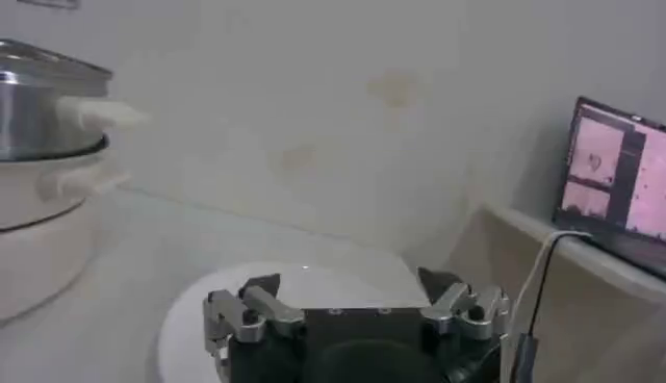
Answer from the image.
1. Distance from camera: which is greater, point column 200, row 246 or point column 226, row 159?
point column 226, row 159
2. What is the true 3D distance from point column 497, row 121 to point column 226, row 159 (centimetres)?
56.1 centimetres
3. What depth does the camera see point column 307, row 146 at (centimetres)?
67.2 centimetres
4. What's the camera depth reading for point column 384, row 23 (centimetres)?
63.3 centimetres
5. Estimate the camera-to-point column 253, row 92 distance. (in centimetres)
63.5 centimetres
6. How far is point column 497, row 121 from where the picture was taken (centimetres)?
70.7 centimetres
